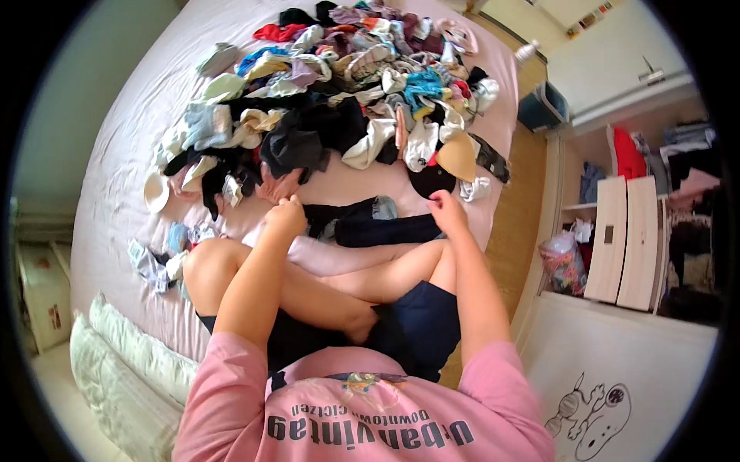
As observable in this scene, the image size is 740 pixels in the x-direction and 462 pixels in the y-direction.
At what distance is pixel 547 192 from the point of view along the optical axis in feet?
3.26

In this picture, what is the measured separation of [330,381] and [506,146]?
2.448 feet

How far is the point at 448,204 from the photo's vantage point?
466 mm

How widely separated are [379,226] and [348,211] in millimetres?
79

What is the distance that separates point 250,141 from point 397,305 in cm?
46.9

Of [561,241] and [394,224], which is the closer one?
[394,224]

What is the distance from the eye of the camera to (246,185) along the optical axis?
1.618 ft

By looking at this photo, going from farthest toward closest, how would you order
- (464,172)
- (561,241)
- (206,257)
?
(561,241), (464,172), (206,257)

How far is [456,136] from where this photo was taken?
502mm

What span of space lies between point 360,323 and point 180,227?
1.620 feet

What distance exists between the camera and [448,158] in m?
0.52

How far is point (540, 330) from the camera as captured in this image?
0.86 m

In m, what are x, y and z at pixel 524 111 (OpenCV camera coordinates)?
(0.856, -0.704, 0.956)

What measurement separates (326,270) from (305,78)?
43.6 cm

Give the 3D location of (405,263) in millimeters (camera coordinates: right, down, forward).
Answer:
(76, 52, 493)

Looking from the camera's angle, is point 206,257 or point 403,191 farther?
point 403,191

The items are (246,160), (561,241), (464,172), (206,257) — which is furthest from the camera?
(561,241)

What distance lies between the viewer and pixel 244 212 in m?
0.51

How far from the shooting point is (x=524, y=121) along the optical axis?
39.61 inches

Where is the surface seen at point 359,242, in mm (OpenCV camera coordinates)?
(-22, 8, 526)

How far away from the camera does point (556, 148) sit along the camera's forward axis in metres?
0.95

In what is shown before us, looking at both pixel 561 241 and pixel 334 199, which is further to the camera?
pixel 561 241

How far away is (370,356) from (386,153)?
1.404ft
